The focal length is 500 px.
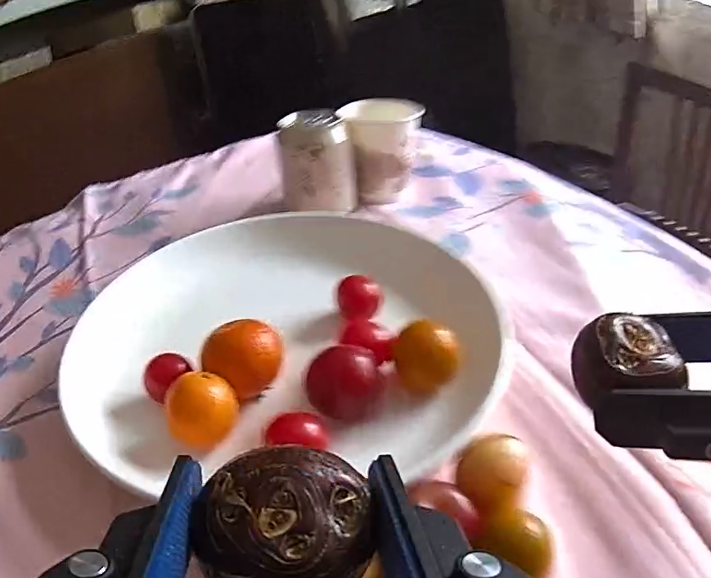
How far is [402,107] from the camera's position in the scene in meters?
0.456

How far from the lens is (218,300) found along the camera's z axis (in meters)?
0.341

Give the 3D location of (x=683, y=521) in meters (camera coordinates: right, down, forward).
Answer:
(0.170, 0.107, 0.193)

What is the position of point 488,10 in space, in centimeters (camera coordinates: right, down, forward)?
(42.1, -84.0, 131.8)

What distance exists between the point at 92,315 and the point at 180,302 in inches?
2.48

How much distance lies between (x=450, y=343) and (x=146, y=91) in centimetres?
101.5

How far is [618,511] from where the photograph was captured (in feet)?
0.669

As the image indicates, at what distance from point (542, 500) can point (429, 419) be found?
0.072 metres

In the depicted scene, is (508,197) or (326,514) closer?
(326,514)

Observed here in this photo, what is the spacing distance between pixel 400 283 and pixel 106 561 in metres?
0.290

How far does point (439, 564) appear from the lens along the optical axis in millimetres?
79

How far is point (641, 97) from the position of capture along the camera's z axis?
757 millimetres

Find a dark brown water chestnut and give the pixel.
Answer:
(291, 526)

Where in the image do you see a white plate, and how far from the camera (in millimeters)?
(208, 248), 364 millimeters

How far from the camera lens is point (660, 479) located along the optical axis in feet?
0.705

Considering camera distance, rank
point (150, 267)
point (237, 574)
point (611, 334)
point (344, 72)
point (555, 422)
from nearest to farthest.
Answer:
point (237, 574) < point (611, 334) < point (555, 422) < point (150, 267) < point (344, 72)

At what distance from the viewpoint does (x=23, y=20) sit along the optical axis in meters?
0.909

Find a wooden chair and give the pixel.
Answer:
[706, 150]

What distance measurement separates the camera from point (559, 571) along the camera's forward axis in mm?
184

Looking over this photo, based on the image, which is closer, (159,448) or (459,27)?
(159,448)
